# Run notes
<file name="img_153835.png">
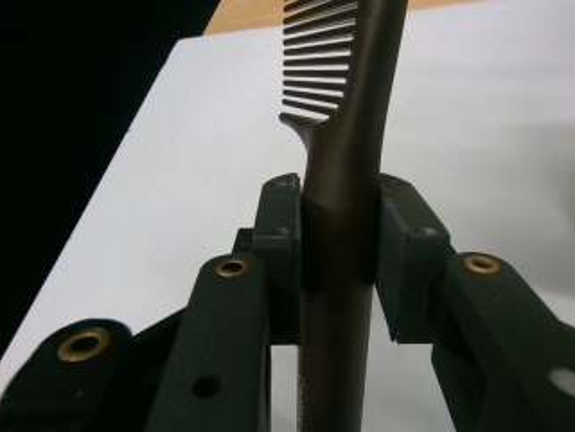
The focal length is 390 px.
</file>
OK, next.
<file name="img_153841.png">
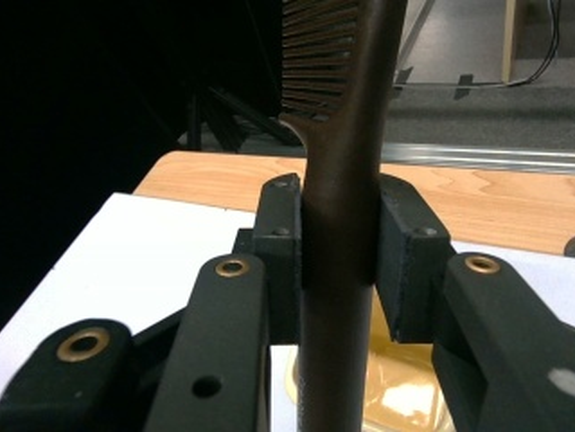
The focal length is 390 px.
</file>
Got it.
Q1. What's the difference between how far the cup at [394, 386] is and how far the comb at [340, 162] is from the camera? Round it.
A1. Something like 6 in.

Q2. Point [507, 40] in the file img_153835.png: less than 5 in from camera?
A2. No.

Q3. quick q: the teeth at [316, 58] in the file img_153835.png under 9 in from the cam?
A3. Yes.

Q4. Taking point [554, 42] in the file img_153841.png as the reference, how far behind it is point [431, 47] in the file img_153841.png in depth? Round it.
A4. Estimated 15 in.

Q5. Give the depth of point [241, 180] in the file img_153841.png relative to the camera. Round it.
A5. Approximately 20 in.

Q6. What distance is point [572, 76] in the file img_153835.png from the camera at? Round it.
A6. It's 8 in away.

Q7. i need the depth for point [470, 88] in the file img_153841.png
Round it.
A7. I'd say 55 in.

